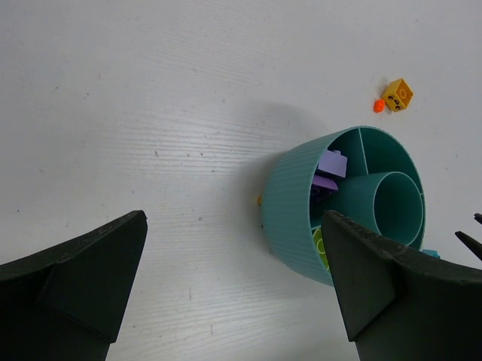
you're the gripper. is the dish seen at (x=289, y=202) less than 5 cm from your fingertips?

No.

